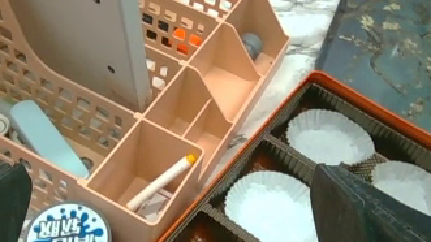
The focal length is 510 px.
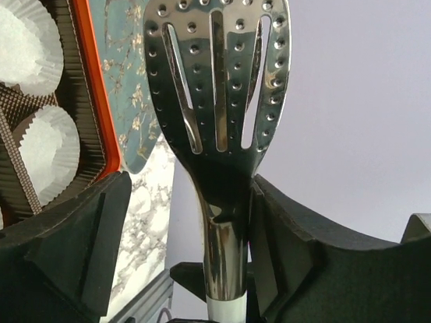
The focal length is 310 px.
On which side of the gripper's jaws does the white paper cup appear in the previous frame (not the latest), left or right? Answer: right
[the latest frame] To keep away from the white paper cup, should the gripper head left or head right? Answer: right
